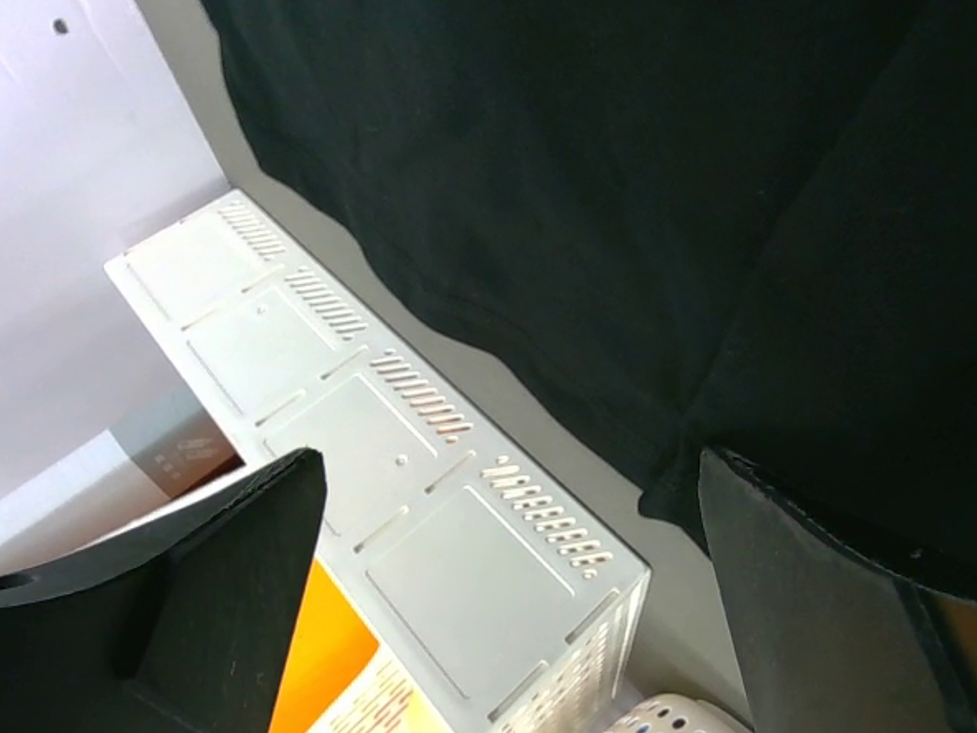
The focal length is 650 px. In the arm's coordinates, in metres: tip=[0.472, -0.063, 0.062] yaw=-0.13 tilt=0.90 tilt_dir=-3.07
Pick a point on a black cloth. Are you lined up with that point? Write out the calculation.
Black cloth: at (718, 207)
Spot straight below the gripper: (614, 381)
Gap right in the image ≈ 0.010 m
Gap up in the image ≈ 0.064 m
Image right, in the arm's axes = (cos(yaw), sin(yaw)) = (cos(-0.13), sin(-0.13)) = (0.992, -0.130)
Image up, in the arm's axes = (-sin(yaw), cos(yaw)) = (0.130, 0.992)
Move = gap right × image right + gap up × image up = 0.010 × (0.992, -0.130) + 0.064 × (0.130, 0.992) = (0.018, 0.062) m
Goal = tip + move = (0.472, -0.063) + (0.018, 0.062) = (0.490, -0.001) m
Distance to move = √(0.018² + 0.062²) = 0.065 m
Lined up (within 0.02 m)? 0.065 ≥ 0.02, so no
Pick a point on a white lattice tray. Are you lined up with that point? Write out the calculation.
White lattice tray: at (487, 578)
Spot straight below the gripper: (614, 381)
Gap right in the image ≈ -0.005 m
Gap up in the image ≈ -0.107 m
Image right, in the arm's axes = (cos(yaw), sin(yaw)) = (cos(-0.13), sin(-0.13)) = (0.992, -0.130)
Image up, in the arm's axes = (-sin(yaw), cos(yaw)) = (0.130, 0.992)
Move = gap right × image right + gap up × image up = -0.005 × (0.992, -0.130) + (-0.107) × (0.130, 0.992) = (-0.019, -0.105) m
Goal = tip + move = (0.472, -0.063) + (-0.019, -0.105) = (0.453, -0.168) m
Distance to move = √((-0.019)² + (-0.105)²) = 0.107 m
Lined up (within 0.02 m)? 0.107 ≥ 0.02, so no
